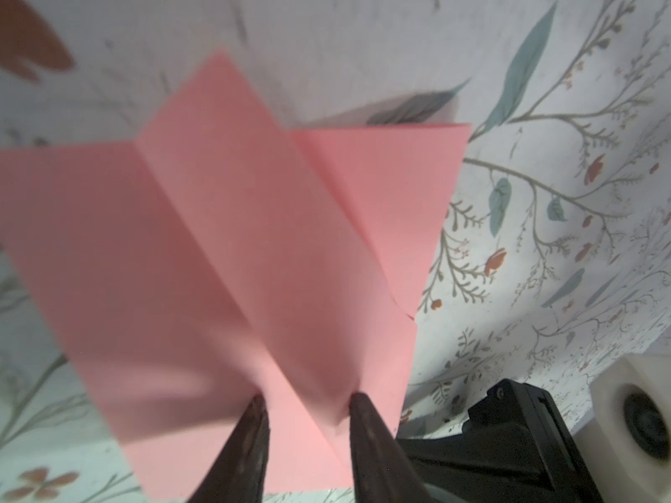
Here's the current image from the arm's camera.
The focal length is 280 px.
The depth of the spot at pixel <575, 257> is 6.4 inches.
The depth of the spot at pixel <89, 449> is 2.7 inches.
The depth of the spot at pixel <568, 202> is 5.0 inches.
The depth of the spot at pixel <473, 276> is 4.7 inches.
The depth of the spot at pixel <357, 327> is 3.5 inches.
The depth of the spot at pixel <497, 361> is 7.3 inches.
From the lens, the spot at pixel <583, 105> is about 3.9 inches away.
